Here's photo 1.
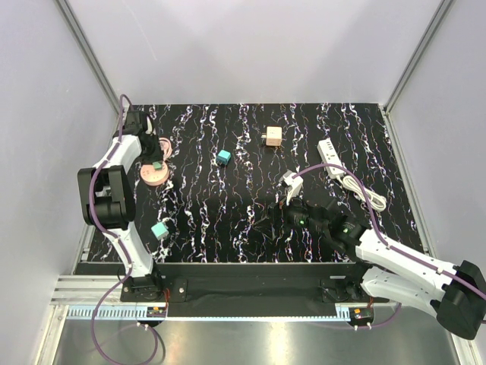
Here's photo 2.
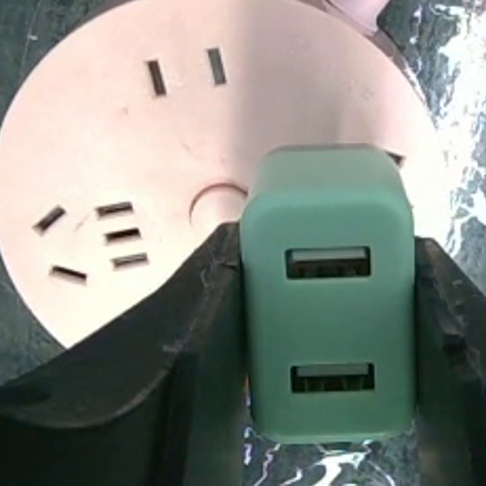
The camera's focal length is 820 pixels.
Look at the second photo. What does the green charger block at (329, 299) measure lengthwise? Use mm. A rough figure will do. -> Around 46 mm long.
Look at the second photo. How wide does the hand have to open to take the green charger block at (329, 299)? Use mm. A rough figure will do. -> I'd estimate 26 mm.
